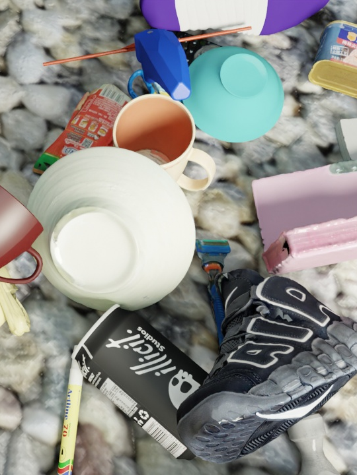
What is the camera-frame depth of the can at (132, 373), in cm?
58.2
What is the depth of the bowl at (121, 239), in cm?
58.9
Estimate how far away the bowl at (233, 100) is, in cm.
69.1
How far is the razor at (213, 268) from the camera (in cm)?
63.7
